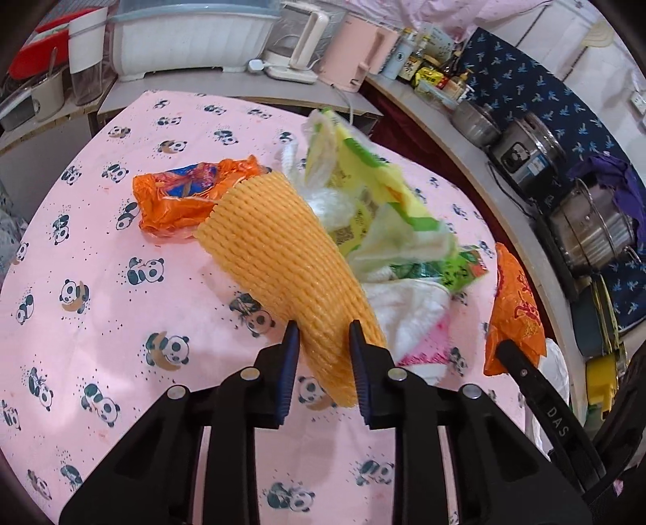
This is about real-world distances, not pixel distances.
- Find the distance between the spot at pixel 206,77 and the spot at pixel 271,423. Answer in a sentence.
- From the spot at pixel 206,77 to the spot at pixel 271,423 it is 61.8 cm.
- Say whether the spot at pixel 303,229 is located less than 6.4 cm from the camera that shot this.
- No
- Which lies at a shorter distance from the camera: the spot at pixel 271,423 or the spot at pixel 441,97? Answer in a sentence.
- Between the spot at pixel 271,423 and the spot at pixel 441,97, the one more in the foreground is the spot at pixel 271,423.
